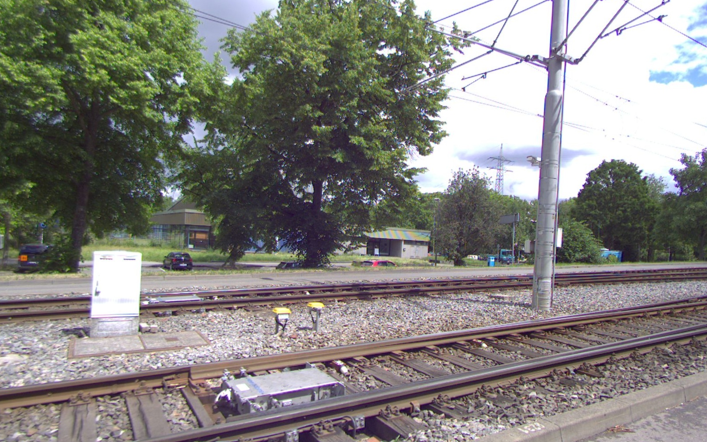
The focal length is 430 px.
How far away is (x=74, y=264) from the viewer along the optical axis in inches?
590

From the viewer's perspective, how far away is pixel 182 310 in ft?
25.8

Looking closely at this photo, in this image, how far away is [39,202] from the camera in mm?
14952

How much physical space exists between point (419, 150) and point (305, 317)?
45.9ft

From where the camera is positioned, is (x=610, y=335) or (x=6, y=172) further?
(x=6, y=172)

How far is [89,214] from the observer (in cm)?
1666

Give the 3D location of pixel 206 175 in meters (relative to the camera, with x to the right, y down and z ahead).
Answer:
(-7.03, -2.05, 20.44)

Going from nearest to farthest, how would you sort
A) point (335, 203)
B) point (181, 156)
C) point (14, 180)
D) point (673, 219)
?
point (14, 180), point (181, 156), point (335, 203), point (673, 219)

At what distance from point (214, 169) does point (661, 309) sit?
660 inches

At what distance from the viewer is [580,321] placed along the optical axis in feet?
26.6

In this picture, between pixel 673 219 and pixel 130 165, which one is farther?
pixel 673 219

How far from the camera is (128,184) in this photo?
56.6 feet

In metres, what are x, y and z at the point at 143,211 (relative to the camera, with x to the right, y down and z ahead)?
(-10.35, -0.46, 20.97)

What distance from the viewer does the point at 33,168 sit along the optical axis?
13575 millimetres

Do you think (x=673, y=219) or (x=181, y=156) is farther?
(x=673, y=219)

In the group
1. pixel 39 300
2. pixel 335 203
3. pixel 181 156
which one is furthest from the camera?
pixel 335 203

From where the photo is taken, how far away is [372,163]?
16890 mm

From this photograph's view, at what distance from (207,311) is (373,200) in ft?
55.8

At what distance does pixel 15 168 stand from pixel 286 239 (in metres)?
10.5

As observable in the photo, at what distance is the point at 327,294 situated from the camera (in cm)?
983

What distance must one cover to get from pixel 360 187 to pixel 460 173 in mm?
12234

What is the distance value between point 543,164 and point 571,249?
2316cm

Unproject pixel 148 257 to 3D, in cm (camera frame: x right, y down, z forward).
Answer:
(-1894, 325, 3922)
